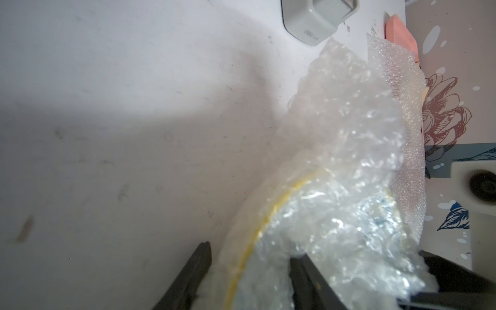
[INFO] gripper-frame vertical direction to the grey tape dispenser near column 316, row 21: up
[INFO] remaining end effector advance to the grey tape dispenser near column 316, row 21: 0.10 m
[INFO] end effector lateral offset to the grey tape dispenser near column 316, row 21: right by 0.06 m
